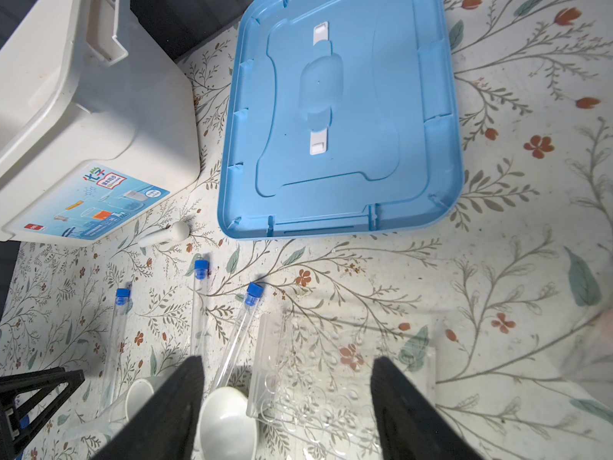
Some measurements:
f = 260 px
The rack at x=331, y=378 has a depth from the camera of 222 mm.
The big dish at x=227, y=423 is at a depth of 238 mm.
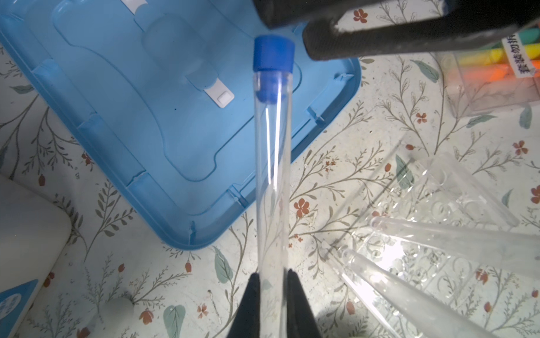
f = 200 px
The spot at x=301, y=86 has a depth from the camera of 202 mm.
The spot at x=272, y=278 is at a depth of 87 mm.
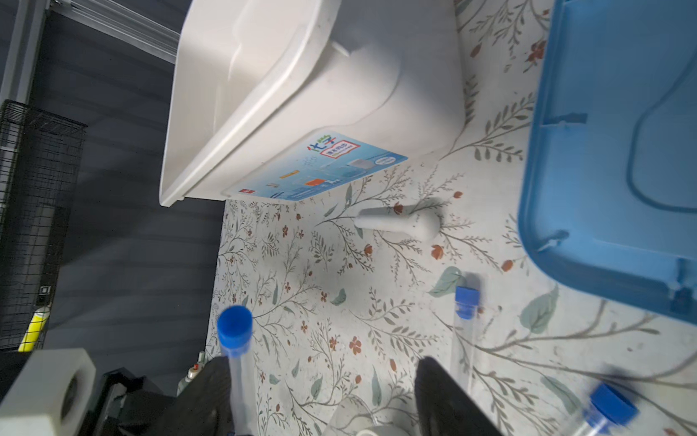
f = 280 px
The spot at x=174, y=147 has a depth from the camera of 339 mm.
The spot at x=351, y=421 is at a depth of 290 mm.
